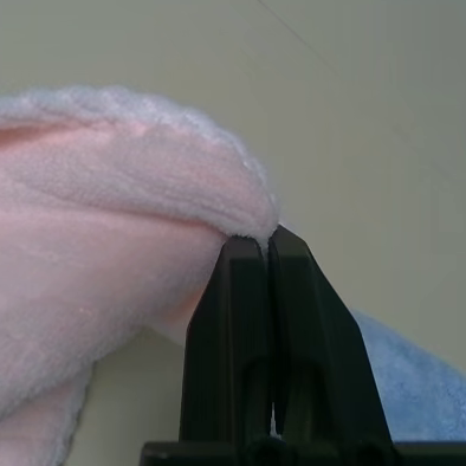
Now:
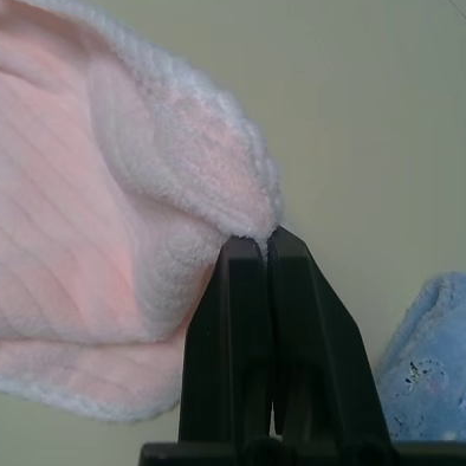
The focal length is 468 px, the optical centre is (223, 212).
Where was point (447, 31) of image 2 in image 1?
[257, 31]
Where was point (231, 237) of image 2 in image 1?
moved
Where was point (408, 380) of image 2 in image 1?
hidden
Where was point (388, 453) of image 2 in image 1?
on the gripper
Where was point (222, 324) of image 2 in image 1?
on the gripper
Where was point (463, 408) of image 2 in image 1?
out of view
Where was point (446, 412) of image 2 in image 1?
out of view
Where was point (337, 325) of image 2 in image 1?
on the gripper
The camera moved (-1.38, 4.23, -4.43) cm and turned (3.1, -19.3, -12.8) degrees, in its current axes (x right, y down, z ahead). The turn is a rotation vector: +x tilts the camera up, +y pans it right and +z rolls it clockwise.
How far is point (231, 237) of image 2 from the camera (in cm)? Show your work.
In image 1: it moved, so can't triangulate
Estimated depth ≈ 12.2 cm
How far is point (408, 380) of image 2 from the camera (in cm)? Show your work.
In image 1: hidden, so can't triangulate
Estimated depth ≈ 19.1 cm
